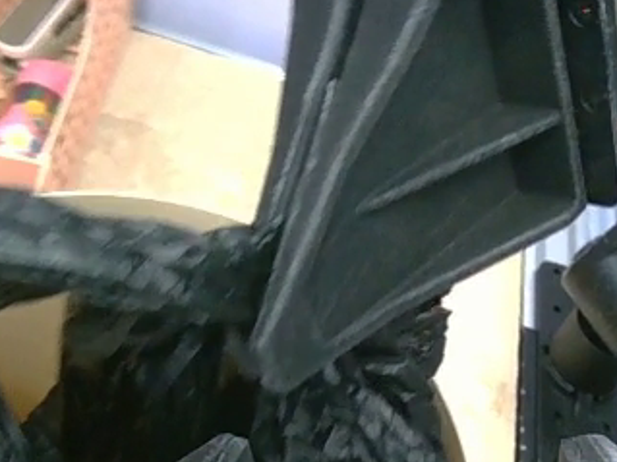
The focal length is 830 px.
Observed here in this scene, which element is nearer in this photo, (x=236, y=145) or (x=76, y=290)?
(x=76, y=290)

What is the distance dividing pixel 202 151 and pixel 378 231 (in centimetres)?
54.4

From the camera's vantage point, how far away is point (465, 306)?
2.128ft

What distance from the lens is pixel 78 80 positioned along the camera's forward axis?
61.0 cm

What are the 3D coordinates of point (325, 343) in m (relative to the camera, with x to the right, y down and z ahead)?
(0.004, 0.021, 0.159)

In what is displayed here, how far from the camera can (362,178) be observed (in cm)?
15.9

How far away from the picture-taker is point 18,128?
0.603 metres

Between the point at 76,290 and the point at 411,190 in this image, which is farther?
the point at 411,190

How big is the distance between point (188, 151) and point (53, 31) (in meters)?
0.132

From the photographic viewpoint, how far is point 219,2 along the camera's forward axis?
0.790 meters

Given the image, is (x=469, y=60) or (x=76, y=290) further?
(x=469, y=60)

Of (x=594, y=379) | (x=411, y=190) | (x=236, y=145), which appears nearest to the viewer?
(x=411, y=190)

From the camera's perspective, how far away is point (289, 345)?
0.506 ft

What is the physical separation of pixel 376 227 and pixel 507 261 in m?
0.548

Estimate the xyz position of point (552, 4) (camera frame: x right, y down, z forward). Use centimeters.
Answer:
(4.8, -4.4, 16.1)

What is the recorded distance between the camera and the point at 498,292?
0.664 m

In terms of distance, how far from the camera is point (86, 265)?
13.8 cm

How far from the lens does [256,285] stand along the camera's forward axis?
0.156 metres

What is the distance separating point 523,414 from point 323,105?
1.567 feet

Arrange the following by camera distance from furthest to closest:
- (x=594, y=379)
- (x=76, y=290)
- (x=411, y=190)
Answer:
(x=594, y=379), (x=411, y=190), (x=76, y=290)

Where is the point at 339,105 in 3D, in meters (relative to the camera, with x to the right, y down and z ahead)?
(0.006, -0.023, 0.157)

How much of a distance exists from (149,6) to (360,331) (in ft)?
2.284
